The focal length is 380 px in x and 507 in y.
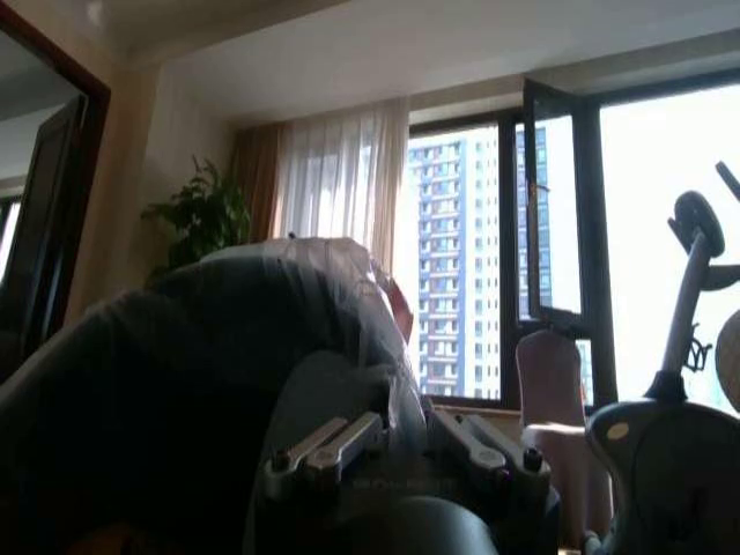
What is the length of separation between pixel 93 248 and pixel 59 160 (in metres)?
0.60

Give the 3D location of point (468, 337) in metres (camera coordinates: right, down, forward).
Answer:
(0.713, 0.291, 2.813)

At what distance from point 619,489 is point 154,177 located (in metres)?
3.12

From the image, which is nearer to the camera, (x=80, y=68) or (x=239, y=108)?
(x=80, y=68)

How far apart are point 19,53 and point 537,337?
370.3 cm

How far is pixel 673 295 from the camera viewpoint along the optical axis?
7.832 ft

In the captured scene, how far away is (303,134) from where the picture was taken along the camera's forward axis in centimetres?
344.1

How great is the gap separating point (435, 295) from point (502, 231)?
628 millimetres

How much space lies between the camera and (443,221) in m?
3.07

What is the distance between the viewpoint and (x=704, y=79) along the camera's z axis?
2597 millimetres

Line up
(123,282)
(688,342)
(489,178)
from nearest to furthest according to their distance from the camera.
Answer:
(688,342) → (123,282) → (489,178)

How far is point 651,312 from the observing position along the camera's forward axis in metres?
2.45

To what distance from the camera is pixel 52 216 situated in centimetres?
259.4

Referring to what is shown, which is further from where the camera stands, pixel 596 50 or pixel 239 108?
pixel 239 108

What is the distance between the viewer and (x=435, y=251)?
304.3 cm

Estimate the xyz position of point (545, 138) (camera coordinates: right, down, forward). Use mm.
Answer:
(1265, -812, 2757)

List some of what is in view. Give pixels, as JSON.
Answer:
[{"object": "bin wall", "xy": [174, 394]}]

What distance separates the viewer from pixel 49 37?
247.6cm
